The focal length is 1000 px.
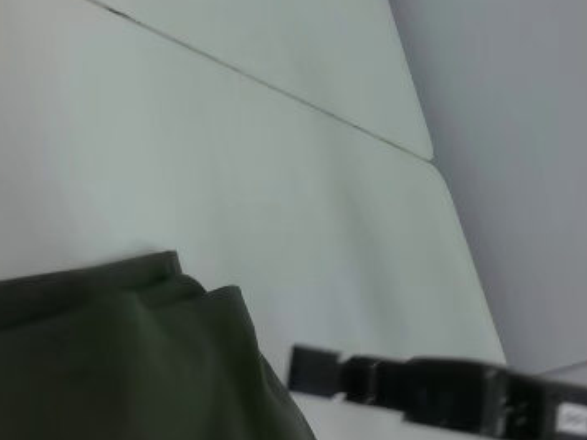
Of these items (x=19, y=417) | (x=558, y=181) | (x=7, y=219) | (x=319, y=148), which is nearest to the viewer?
(x=19, y=417)

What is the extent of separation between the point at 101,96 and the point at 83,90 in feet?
0.045

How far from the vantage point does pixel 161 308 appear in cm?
40.4

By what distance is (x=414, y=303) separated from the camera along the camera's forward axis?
2.391 feet

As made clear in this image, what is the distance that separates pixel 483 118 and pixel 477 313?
0.615 ft

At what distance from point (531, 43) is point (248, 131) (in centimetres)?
40.8

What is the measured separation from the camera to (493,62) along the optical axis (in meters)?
0.922

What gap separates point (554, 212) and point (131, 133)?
50.9 cm

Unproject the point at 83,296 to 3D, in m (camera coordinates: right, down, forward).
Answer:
(-0.082, 0.030, 0.393)

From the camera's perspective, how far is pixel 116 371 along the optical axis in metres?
0.337

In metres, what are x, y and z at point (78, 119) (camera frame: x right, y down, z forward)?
(-0.095, -0.044, 0.441)

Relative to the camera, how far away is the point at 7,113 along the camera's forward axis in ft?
1.303

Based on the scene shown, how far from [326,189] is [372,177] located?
0.305 ft

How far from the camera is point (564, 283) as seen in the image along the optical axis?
87.6cm

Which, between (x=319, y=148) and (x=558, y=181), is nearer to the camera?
(x=319, y=148)

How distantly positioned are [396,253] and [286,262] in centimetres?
17.7

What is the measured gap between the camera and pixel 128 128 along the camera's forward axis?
47.5cm

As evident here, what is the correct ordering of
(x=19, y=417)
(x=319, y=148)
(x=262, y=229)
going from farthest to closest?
1. (x=319, y=148)
2. (x=262, y=229)
3. (x=19, y=417)

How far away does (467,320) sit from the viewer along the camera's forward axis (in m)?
0.816

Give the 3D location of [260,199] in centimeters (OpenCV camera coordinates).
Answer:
(-1.9, -1.2, 57.2)

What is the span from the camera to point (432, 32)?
0.953m

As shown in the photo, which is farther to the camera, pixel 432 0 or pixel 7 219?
pixel 432 0
